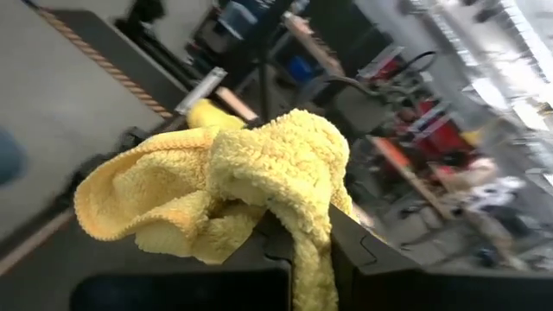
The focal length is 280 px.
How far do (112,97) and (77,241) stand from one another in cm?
165.8

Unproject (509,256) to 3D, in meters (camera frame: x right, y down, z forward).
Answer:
(3.096, 1.322, 3.699)

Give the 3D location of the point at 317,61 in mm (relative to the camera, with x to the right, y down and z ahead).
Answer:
(442, -1065, 3112)

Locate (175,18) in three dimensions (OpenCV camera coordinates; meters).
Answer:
(-0.892, -1.213, 2.426)

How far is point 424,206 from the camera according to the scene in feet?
12.79

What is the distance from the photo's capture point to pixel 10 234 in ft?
0.96

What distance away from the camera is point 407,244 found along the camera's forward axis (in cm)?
396.5

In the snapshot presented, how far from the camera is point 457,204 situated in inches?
150.35

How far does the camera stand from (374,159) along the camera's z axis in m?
4.04

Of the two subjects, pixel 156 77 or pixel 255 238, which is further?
pixel 156 77

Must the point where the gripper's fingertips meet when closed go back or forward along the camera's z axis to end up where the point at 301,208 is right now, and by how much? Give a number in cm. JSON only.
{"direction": "back", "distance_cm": 2.9}

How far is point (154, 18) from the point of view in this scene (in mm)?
674

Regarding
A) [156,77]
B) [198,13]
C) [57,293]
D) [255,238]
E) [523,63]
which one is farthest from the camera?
[523,63]

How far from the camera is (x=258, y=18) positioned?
106.65 inches

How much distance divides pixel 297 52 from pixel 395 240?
283.6 centimetres

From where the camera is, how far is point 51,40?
5.429 ft

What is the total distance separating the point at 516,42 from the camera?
140.68 inches

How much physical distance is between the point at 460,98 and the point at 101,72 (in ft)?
14.01

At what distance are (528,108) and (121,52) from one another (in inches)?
187.42

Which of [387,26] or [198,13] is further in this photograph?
[387,26]

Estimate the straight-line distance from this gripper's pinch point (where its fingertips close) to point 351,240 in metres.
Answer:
0.04

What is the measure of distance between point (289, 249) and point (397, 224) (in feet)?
14.52

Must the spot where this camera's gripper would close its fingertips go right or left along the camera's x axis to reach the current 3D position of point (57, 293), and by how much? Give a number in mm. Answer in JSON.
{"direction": "left", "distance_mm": 238}

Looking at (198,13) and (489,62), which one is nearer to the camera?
(198,13)

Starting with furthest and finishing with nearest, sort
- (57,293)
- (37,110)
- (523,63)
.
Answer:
(523,63), (37,110), (57,293)

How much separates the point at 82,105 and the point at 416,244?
13.830 feet

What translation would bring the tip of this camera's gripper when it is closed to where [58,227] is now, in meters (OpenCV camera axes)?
(-0.267, 0.064, 0.214)
